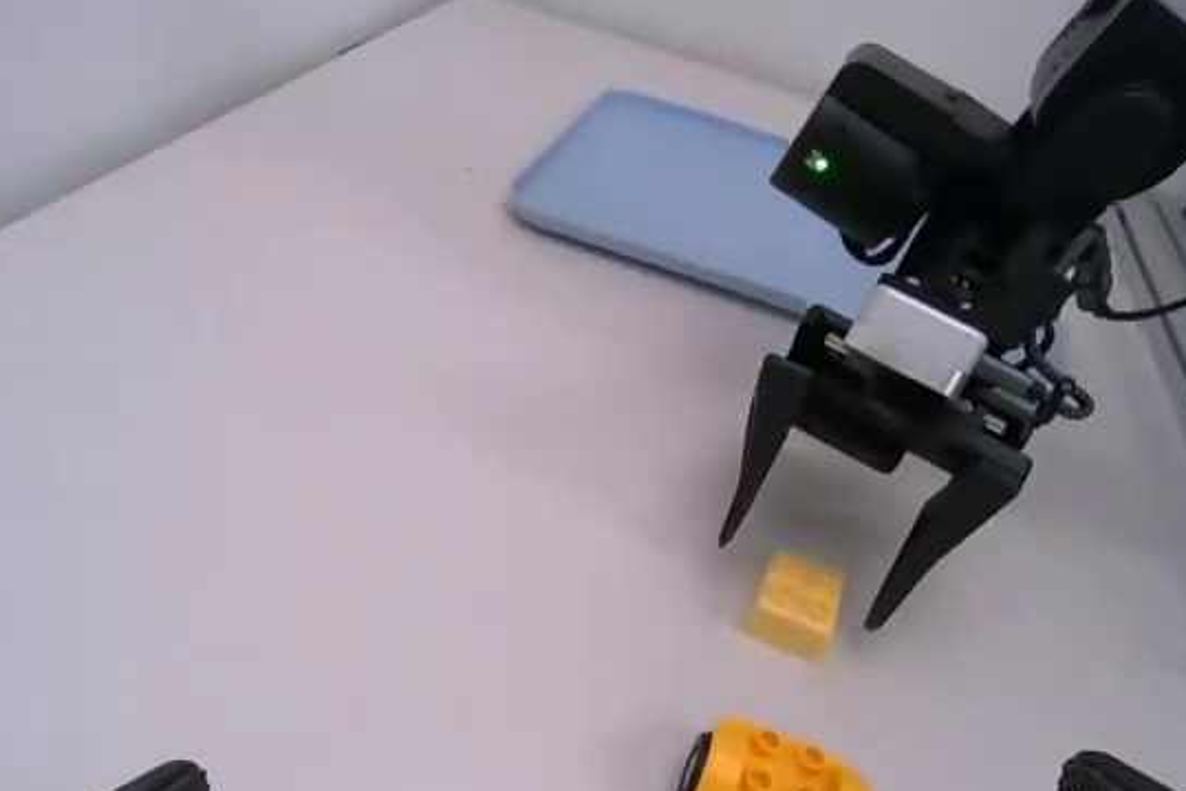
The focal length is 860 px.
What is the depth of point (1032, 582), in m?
0.416
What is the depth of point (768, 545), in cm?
39.4
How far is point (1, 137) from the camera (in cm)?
44.3
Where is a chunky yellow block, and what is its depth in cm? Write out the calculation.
Position in the image: (792, 615)
Edges: (781, 648), (814, 564)
Size in pixels = sqrt((814 - 781)^2 + (648 - 564)^2) = 90 px
Actual size ≈ 3.8 cm
Distance = focal length * actual size / size in pixels = 860 * 3.8 / 90 = 36.3 cm
